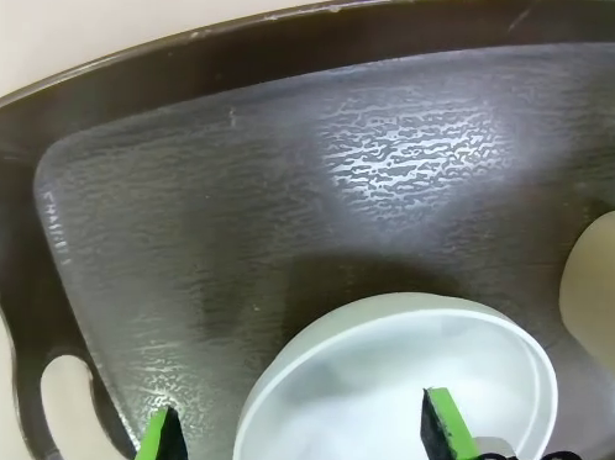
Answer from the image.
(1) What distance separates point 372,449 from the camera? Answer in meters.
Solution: 0.178 meters.
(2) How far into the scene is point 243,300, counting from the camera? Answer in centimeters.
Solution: 16.4 centimeters.
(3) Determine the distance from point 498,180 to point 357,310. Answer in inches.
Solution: 3.0 inches.
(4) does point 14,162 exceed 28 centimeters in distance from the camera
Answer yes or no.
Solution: No.
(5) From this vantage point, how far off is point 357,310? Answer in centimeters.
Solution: 16.2 centimeters.
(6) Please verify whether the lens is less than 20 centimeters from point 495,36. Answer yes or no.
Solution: Yes.
